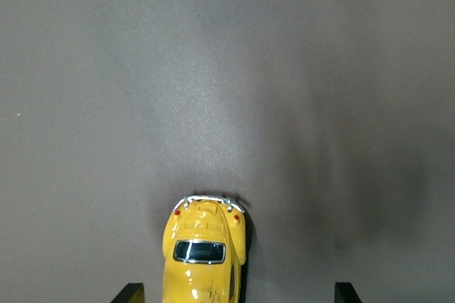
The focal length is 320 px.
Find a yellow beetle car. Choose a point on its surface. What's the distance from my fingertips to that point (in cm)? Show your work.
Where the fingertips would meet: at (240, 288), depth ≈ 16.4 cm
Yellow beetle car: at (203, 240), depth ≈ 16.0 cm
Forward = object depth − fingertip depth = 16.0 − 16.4 = -0.4 cm
Right of the fingertips ≈ -1.8 cm
Down from the fingertips ≈ -2.6 cm
Straight-line distance = √(forward² + right² + down²) = √((-0.4)² + (-1.8)² + (-2.6)²) = 3.2 cm
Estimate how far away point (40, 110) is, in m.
0.180
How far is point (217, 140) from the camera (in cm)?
18.0
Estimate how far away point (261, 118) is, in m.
0.177
